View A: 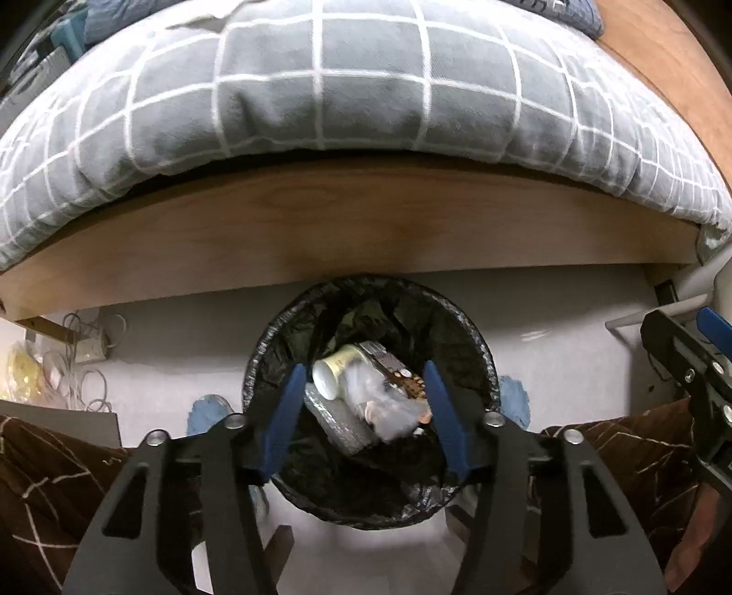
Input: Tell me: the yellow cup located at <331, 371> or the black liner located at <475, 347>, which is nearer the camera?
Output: black liner
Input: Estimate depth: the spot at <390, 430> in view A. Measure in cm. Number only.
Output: 38.6
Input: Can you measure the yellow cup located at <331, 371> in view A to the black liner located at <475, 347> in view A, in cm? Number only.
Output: 21.7
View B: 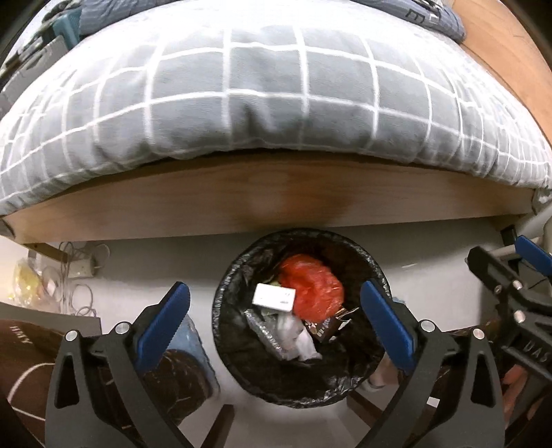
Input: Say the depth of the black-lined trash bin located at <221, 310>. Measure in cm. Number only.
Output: 28.4
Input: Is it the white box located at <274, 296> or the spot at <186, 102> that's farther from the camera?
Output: white box located at <274, 296>
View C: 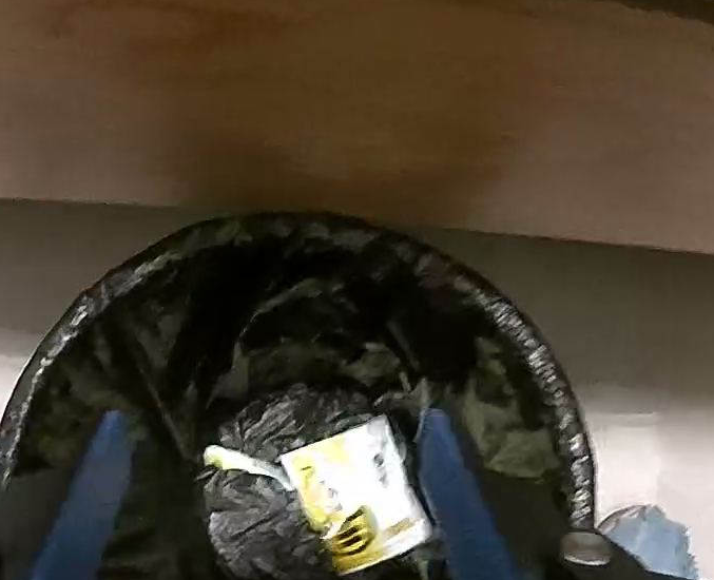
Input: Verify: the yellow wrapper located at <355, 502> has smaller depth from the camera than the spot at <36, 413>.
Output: No
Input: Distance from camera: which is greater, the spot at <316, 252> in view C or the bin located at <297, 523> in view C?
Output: bin located at <297, 523> in view C
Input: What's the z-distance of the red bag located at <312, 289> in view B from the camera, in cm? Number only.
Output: 35.8
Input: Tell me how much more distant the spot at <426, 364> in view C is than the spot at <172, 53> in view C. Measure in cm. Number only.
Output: 17.8
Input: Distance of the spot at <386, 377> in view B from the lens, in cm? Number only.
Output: 33.9
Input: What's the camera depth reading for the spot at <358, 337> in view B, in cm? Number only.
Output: 32.3
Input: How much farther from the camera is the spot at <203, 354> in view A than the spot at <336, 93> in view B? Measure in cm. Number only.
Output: 41.0
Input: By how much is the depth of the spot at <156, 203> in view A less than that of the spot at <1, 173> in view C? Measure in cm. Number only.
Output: 12.0
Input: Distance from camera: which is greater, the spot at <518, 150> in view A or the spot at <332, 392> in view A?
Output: spot at <332, 392> in view A
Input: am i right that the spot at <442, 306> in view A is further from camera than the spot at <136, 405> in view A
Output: No
